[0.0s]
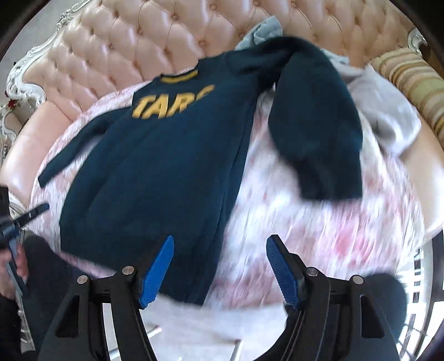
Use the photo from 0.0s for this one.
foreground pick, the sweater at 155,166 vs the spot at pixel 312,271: The spot at pixel 312,271.
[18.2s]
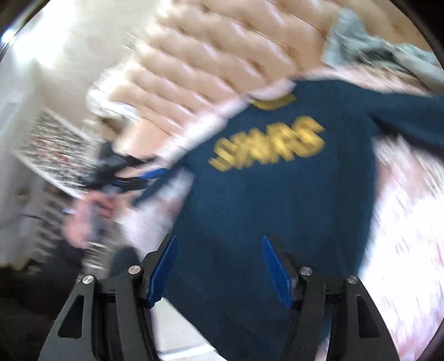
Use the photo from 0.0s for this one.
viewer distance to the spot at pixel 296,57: 16.6 cm.
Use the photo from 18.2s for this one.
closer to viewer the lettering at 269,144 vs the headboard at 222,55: The lettering.
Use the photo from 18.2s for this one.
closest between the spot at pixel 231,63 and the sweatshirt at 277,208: The sweatshirt at 277,208.
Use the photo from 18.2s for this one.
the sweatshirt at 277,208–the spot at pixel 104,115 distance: 117.6 cm.
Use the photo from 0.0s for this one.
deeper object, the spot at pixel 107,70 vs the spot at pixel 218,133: The spot at pixel 107,70.
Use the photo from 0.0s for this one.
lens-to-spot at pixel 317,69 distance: 14.7 cm.
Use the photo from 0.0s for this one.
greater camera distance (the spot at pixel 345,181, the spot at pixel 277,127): The spot at pixel 277,127.
